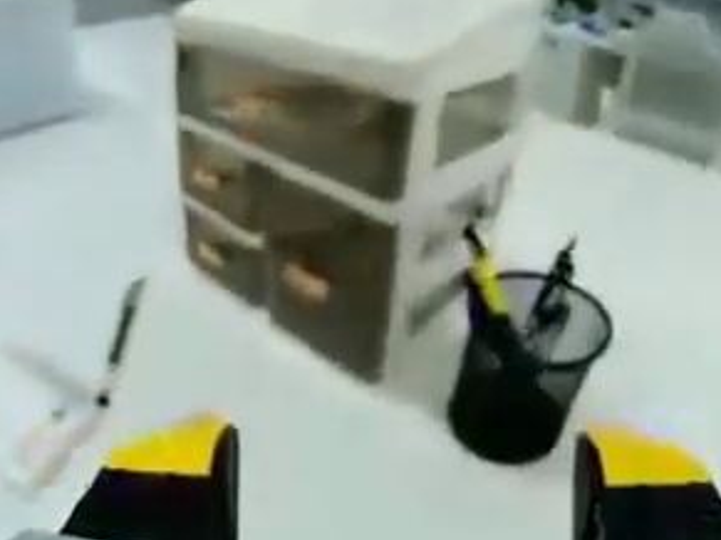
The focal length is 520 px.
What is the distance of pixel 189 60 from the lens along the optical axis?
0.354 meters

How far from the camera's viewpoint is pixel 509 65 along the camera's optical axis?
31.6 centimetres

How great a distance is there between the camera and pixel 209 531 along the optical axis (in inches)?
2.94

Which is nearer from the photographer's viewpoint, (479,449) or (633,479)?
(633,479)

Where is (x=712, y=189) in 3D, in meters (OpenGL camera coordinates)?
(0.582, 0.116, -0.723)

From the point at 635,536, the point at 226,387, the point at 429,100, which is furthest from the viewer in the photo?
the point at 226,387

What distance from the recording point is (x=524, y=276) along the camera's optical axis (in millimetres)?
325

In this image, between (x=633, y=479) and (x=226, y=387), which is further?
(x=226, y=387)

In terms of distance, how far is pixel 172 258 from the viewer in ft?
1.569

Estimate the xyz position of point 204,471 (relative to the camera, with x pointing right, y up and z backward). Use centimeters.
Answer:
(-2.9, -3.8, -9.0)

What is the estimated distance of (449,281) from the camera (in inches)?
15.61

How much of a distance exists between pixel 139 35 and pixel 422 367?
4.905 ft

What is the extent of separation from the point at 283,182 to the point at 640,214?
0.512m

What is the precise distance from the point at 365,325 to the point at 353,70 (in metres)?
0.163

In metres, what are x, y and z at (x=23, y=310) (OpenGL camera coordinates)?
(-0.294, -0.046, -0.390)

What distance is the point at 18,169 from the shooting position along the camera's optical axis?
0.609 metres

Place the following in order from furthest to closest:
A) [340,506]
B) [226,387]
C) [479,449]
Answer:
[226,387] → [479,449] → [340,506]

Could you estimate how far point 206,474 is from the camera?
0.295 feet

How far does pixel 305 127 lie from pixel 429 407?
0.205m

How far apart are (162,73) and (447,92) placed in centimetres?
97.8

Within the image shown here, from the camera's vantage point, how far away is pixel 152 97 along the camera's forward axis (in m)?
0.894

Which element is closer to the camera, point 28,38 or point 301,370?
point 301,370
